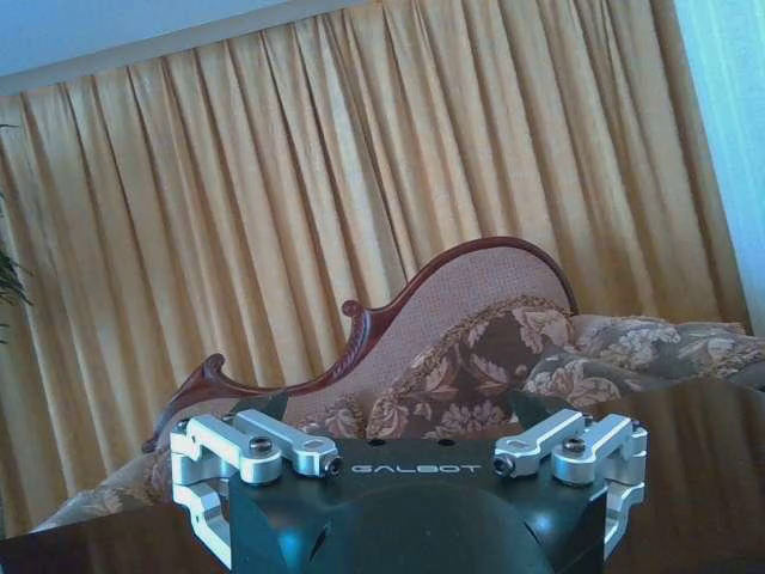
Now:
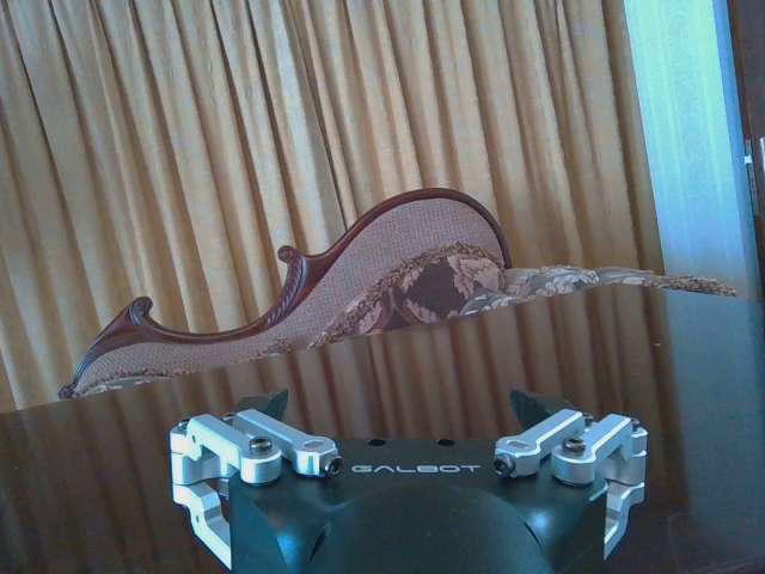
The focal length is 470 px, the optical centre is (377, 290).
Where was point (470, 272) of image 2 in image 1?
[537, 324]
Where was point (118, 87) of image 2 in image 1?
[189, 155]
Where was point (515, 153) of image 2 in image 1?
[574, 191]
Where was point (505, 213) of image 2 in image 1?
[567, 255]
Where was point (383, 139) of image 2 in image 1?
[438, 186]
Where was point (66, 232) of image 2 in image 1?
[144, 290]
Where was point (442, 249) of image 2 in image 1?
[507, 302]
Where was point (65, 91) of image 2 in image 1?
[143, 162]
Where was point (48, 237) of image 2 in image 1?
[129, 295]
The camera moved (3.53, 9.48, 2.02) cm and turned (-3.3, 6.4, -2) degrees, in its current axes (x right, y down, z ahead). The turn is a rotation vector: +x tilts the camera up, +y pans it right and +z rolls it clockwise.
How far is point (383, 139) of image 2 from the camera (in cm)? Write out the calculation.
In image 1: (438, 186)
Lens distortion: small
Without the rotation = (438, 186) rotated by (3.3, -6.4, 2) degrees = (390, 160)
Parallax in y = 160 - 139 = 21 px
Pixels from centre = 160 - 290 = -130 px
Depth = (focal length × move down - pixels from centre × move ahead) / parallax = (470 × 9.48 - (-130) × 2.02) / 21 = (4455.6 - (-262.6)) / 21 = 4718.2 / 21 = 224.7 cm
